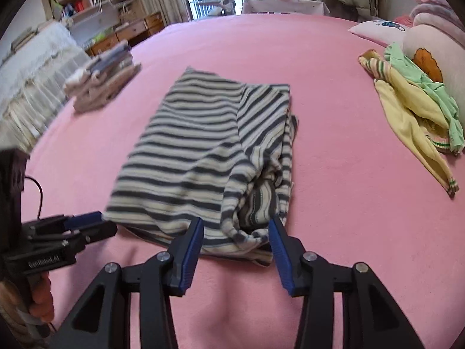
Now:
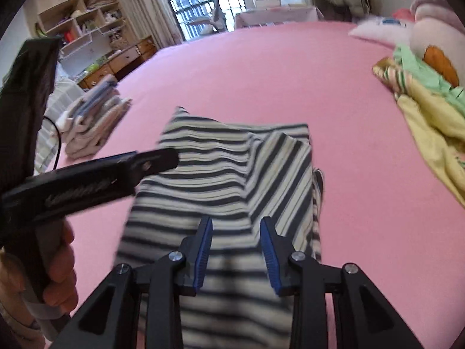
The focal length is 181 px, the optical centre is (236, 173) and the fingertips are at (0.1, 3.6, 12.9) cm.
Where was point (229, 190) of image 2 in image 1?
[225, 116]
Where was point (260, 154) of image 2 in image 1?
[250, 97]
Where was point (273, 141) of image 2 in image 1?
[262, 90]
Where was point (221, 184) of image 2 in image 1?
[218, 114]
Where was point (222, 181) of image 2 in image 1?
[219, 112]
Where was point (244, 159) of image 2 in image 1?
[238, 100]
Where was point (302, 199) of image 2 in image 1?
[279, 126]
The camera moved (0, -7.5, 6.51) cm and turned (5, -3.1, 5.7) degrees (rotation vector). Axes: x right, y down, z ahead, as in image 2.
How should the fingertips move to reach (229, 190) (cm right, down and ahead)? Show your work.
In image 1: (225, 116)
Lens distortion: small
Without the rotation = (225, 116) rotated by (-5, 3.1, -5.7) degrees = (230, 134)
Parallax in y = 134 − 190 = -56 px
Pixels from centre = 134 − 173 = -39 px
Depth = (focal length × move down − pixels from centre × move ahead) ÷ parallax = (181 × (-7.5) − (-39) × 6.51) ÷ (-56) = (-1357.5 − (-253.89)) ÷ (-56) = -1103.61 ÷ (-56) = 19.7 cm
Right of the camera = (x − centre x) × depth ÷ focal length = (229 − 236) × 19.7 ÷ 181 = -0.8 cm
Down from the camera = (y − centre y) × depth ÷ focal length = (190 − 173) × 19.7 ÷ 181 = 1.9 cm
Offset = (right, down, depth) − fingertips = (-0.8, 1.9, 19.7) − (0.1, 3.6, 12.9) = (-0.9, -1.7, 6.8) cm
Would the fingertips close on that exact spot? no
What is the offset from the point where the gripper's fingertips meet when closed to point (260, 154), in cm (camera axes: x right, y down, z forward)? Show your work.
In image 1: (250, 97)
Lens distortion: too large to triangulate
Estimated depth ≈ 21.3 cm
Right of the camera = (x − centre x) × depth ÷ focal length = (260 − 236) × 21.3 ÷ 181 = 2.8 cm
Down from the camera = (y − centre y) × depth ÷ focal length = (154 − 173) × 21.3 ÷ 181 = -2.2 cm
Offset = (right, down, depth) − fingertips = (2.8, -2.2, 21.3) − (0.1, 3.6, 12.9) = (2.7, -5.8, 8.4) cm
Would the fingertips close on that exact spot? no
